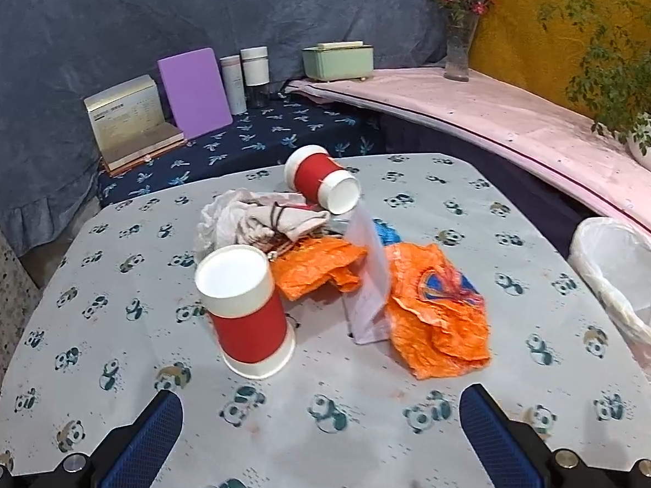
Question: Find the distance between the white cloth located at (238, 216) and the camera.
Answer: Close to 30.8 cm.

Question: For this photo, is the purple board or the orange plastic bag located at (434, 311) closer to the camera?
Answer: Should be the orange plastic bag.

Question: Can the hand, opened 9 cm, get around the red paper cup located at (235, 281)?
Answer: yes

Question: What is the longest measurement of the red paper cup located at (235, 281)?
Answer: Roughly 10.3 cm at its longest.

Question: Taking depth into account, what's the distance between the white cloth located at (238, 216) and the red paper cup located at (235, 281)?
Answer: approx 11.5 cm

